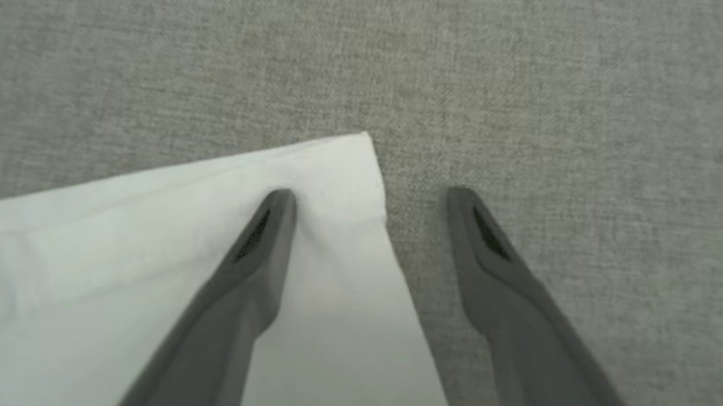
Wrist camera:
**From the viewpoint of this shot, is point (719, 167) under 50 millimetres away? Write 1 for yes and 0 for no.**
0

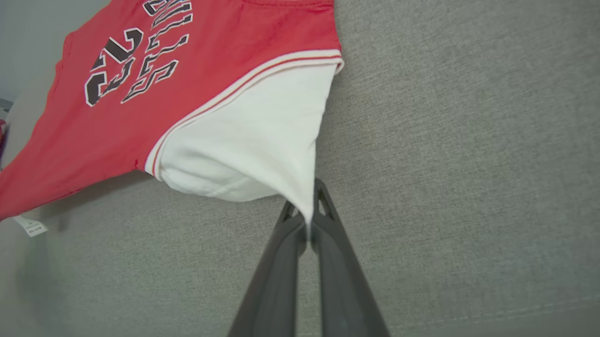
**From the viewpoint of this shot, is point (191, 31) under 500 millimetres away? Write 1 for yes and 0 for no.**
1

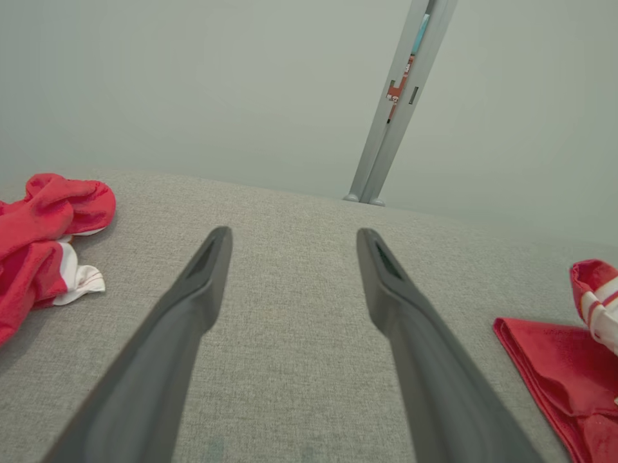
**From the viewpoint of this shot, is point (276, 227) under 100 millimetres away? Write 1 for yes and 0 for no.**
0

